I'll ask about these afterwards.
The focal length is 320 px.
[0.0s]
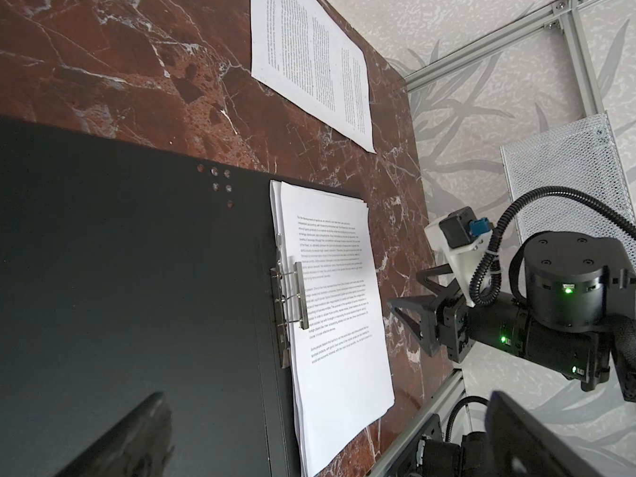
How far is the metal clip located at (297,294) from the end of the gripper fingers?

25.3 centimeters

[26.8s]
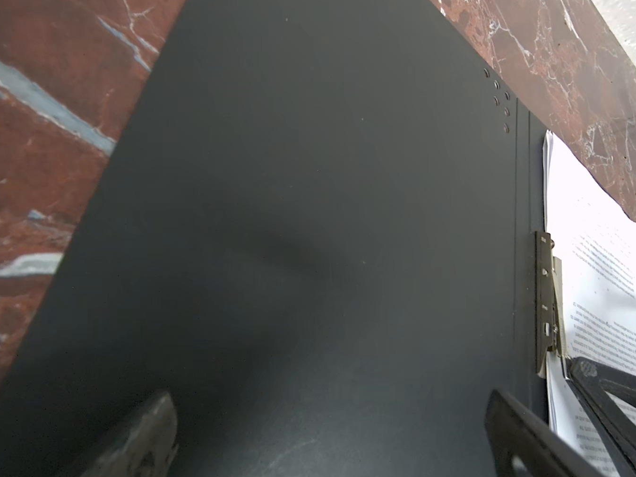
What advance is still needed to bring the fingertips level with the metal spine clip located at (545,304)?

11.5 centimeters

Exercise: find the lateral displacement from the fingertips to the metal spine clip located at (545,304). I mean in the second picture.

right: 15.6 centimeters

